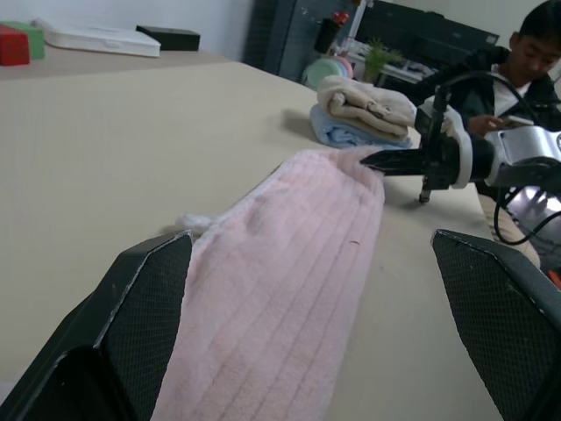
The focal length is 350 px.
Which is farther out, the point at (280, 136) or the point at (144, 321)?
the point at (280, 136)
How far from the camera would you say the point at (437, 96) is? Write numbers in words.
thirty-seven centimetres
Please give distance of the point at (437, 96) from the point at (15, 29). Write numbers in words.
fifty-five centimetres
